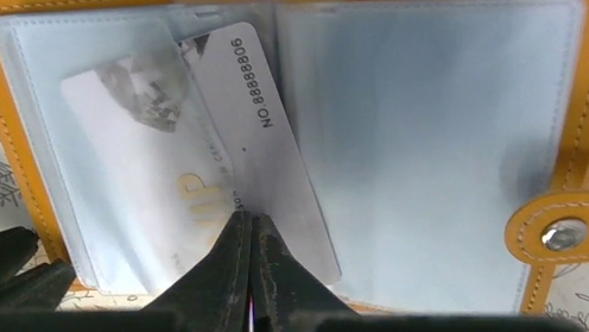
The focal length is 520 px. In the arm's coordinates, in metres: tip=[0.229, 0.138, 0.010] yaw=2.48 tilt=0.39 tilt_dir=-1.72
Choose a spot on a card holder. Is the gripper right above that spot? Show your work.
Card holder: pixel (444, 68)
Going straight down, the gripper lands at: (258, 209)
Offset right in the picture ≈ 0.043 m
Offset up in the picture ≈ 0.052 m
Picture right, in the arm's axes = (cos(yaw), sin(yaw)) = (cos(2.48), sin(2.48)) = (-0.789, 0.614)
Picture up, in the arm's axes = (-sin(yaw), cos(yaw)) = (-0.614, -0.789)
Move = offset right · picture right + offset up · picture up = 0.043 · (-0.789, 0.614) + 0.052 · (-0.614, -0.789) = (-0.066, -0.015) m
Target = tip + move = (0.229, 0.138) + (-0.066, -0.015) = (0.163, 0.123) m
Distance to move = √((-0.066)² + (-0.015)²) = 0.068 m
Lined up (within 0.02 m)? 0.068 ≥ 0.02, so no
